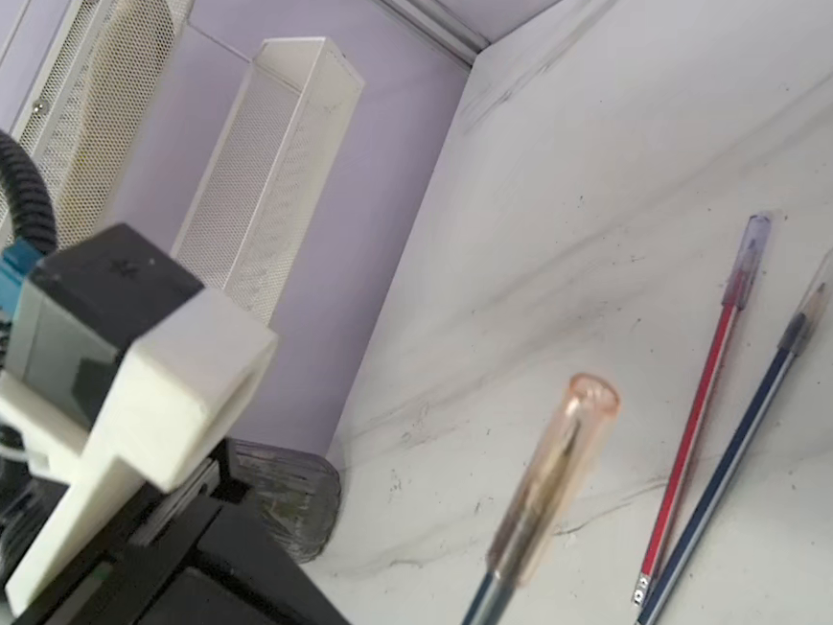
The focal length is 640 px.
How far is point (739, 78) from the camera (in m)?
0.390
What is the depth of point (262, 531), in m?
0.191
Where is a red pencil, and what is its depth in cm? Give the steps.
Location: (749, 255)
Edges: (633, 600), (763, 214)
Size in the image = √((763 - 633)² + (600 - 214)²) = 407 px
Real size ≈ 19.3 cm
Distance from the camera = focal length × real size / size in the image = 640 × 19.3 / 407 = 30.3 cm
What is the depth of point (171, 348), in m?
0.126
